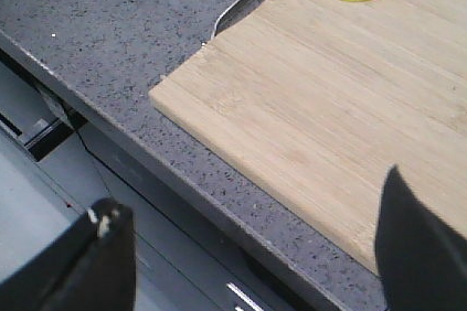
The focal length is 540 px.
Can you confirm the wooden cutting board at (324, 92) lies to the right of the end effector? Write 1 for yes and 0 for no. 1
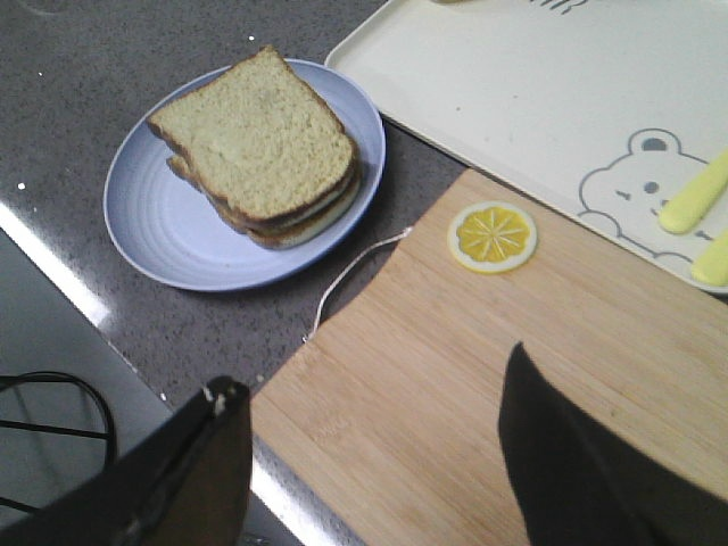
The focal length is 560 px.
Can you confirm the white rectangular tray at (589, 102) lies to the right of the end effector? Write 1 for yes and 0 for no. 1
